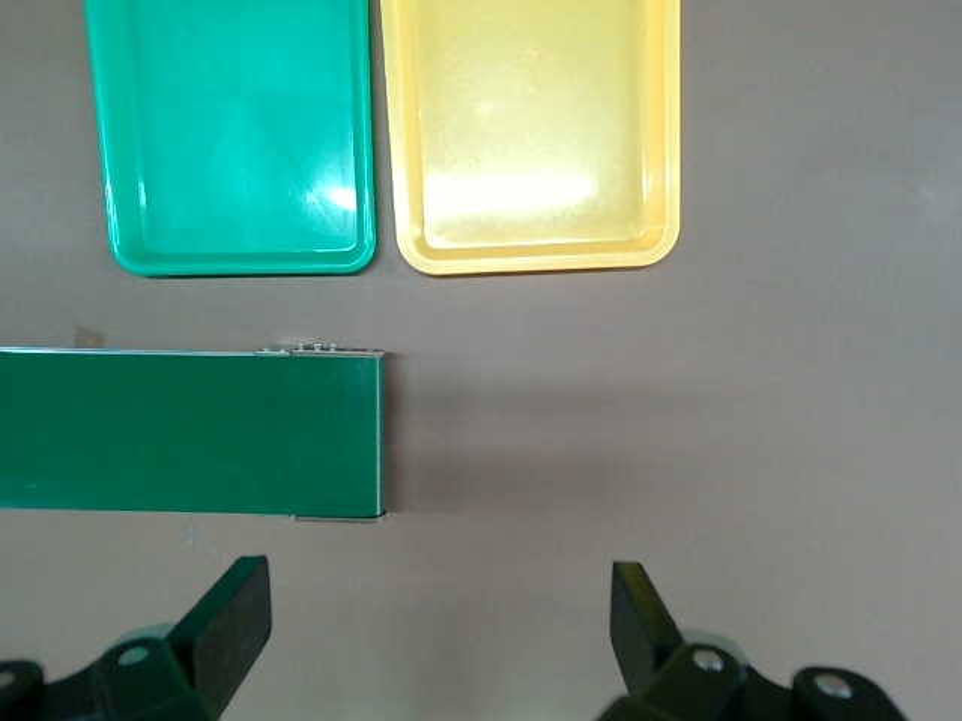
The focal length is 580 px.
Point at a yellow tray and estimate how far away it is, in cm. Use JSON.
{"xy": [532, 108], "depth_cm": 55.0}
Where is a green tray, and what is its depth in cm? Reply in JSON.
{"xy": [232, 104], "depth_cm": 55.0}
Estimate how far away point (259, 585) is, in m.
0.145
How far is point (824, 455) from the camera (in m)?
0.597
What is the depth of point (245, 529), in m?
0.609
